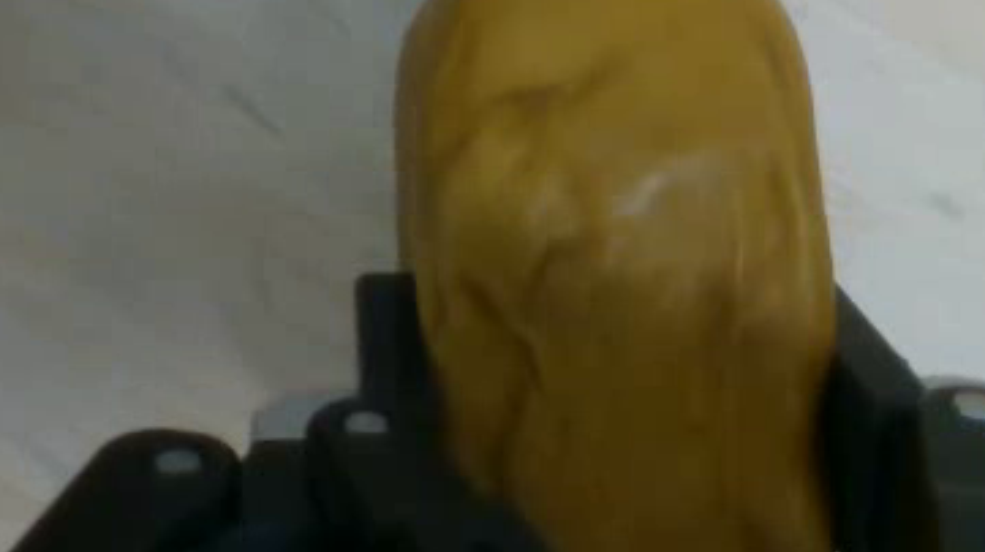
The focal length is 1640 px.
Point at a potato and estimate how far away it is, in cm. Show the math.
Position in the image: (616, 246)
Edges: (416, 276), (829, 250)
Apparent size = √((829 - 416)² + (276 - 250)²) = 414 px
Actual size ≈ 4.2 cm
Distance from the camera = focal length × actual size / apparent size = 1640 × 4.2 / 414 = 16.6 cm
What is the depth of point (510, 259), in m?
0.162
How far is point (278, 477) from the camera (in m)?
0.148
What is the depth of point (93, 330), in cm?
22.7
